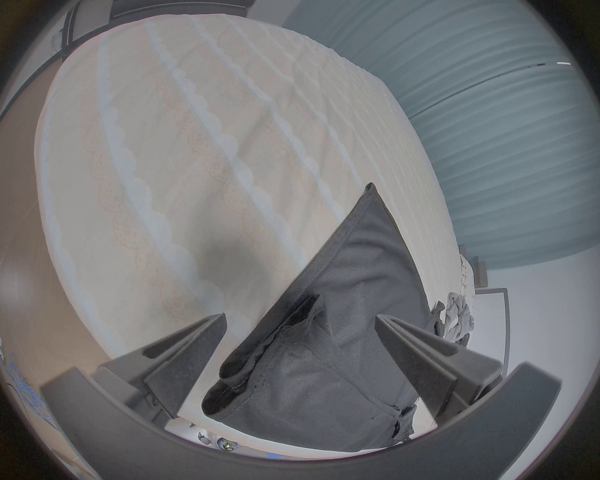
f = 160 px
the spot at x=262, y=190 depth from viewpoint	13.4 cm
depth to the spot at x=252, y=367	9.8 cm
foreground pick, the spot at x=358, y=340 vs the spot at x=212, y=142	the spot at x=212, y=142
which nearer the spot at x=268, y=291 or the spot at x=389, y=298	the spot at x=268, y=291
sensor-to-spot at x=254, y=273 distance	12.0 cm
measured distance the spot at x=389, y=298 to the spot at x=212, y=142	28.2 cm
